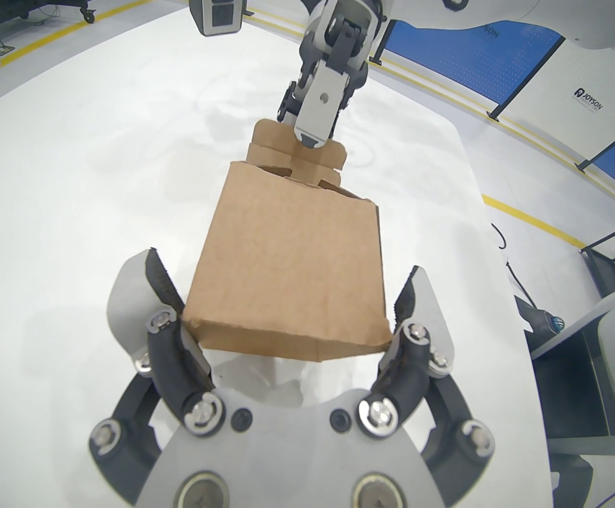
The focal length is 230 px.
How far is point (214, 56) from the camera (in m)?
0.325
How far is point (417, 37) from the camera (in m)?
2.036
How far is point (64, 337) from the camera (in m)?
0.123
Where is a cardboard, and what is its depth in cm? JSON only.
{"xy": [287, 279], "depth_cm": 9.2}
